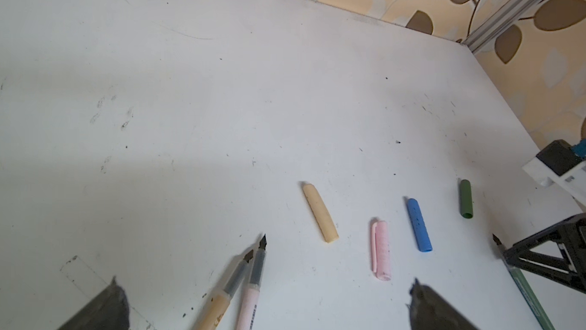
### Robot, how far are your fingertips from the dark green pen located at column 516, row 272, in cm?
About 43.9 cm.

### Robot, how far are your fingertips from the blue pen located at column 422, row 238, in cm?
About 30.1 cm.

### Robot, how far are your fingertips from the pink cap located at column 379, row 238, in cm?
About 24.8 cm.

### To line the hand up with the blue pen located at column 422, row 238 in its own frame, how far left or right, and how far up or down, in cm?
Right by 17.9 cm, then down by 15.6 cm.

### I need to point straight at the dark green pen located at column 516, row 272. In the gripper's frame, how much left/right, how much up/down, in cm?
Right by 32.4 cm, then down by 22.4 cm.

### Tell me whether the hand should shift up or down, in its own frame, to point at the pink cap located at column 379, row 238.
Down.

